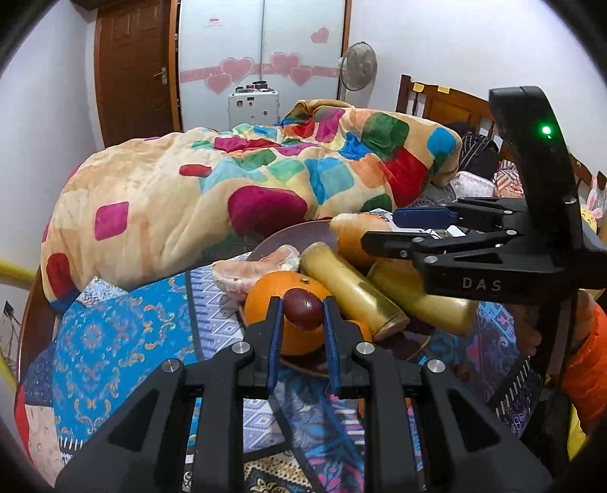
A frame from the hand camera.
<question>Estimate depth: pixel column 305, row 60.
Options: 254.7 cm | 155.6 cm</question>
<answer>155.6 cm</answer>
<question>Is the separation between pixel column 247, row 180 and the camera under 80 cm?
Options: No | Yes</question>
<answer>Yes</answer>
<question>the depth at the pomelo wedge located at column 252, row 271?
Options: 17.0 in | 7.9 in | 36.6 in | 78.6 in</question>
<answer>7.9 in</answer>
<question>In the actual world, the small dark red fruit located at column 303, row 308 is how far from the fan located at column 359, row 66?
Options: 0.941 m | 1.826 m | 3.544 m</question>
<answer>1.826 m</answer>
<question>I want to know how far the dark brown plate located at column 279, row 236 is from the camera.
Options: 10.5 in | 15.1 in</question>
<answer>10.5 in</answer>
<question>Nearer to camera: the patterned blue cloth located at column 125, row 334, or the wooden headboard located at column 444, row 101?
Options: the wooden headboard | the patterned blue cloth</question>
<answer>the patterned blue cloth</answer>
